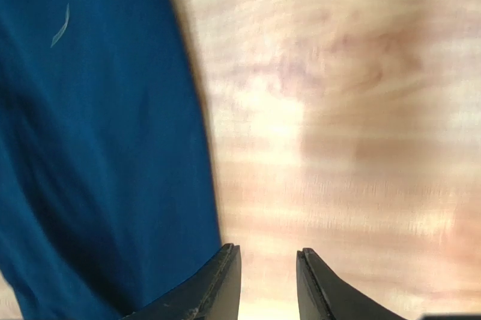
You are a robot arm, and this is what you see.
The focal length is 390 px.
left/right shift for the navy cloth seen at column 47, row 135	left: 12.6 centimetres
forward reach from the fingertips to the navy cloth seen at column 47, row 135	9.1 centimetres
